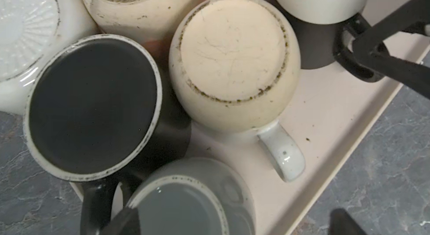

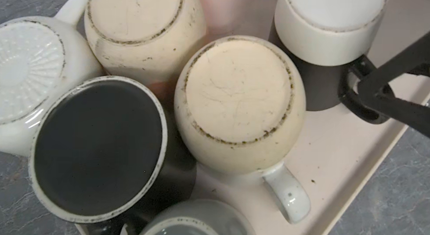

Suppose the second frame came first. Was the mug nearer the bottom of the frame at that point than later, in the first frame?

yes

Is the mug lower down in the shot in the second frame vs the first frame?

yes

